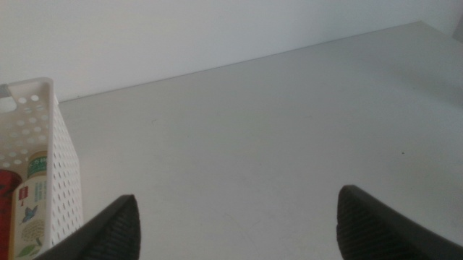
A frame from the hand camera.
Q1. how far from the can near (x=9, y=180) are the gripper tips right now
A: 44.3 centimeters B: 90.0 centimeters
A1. A

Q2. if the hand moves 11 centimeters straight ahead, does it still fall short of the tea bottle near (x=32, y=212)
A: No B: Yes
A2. B

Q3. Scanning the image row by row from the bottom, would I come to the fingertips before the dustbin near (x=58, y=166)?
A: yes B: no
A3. A

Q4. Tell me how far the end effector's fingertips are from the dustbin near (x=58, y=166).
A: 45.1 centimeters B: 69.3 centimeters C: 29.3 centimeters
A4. C

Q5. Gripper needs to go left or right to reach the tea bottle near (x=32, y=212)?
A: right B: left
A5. B

